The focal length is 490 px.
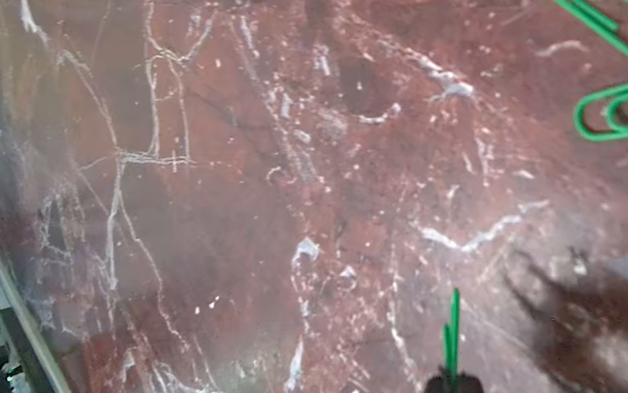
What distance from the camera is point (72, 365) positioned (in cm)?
43.1

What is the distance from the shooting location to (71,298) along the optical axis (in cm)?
40.6

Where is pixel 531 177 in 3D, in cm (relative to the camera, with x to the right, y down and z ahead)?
(4.5, -0.3, 9.4)

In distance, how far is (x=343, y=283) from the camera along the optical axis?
0.153 m

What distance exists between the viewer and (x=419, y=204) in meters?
0.122

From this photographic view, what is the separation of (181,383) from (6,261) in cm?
39.5

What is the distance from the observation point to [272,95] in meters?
0.168

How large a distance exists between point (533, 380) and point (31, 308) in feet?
1.655

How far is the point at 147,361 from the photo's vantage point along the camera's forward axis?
0.984 feet

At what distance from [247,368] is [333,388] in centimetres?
5.5

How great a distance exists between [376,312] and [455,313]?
0.031 meters

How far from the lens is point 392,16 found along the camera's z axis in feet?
0.388

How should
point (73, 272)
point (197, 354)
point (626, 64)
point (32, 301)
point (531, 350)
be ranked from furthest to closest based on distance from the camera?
point (32, 301) → point (73, 272) → point (197, 354) → point (531, 350) → point (626, 64)

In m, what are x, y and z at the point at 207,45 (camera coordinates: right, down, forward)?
(-0.038, -0.055, 0.198)

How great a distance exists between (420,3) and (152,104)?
0.548 ft

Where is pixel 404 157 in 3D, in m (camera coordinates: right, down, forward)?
(0.023, -0.009, 0.123)

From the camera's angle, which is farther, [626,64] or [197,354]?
[197,354]

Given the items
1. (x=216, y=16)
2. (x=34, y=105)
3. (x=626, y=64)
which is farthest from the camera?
(x=34, y=105)

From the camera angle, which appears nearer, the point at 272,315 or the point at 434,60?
the point at 434,60

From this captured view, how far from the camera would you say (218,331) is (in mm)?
227

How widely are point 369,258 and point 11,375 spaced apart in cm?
45.3

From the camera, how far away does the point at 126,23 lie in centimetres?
25.7

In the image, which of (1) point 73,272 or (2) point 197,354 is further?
(1) point 73,272
